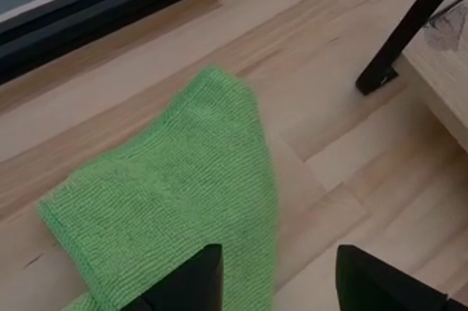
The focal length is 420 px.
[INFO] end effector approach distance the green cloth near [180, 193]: 9 cm
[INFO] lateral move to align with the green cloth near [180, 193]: 4 cm to the left
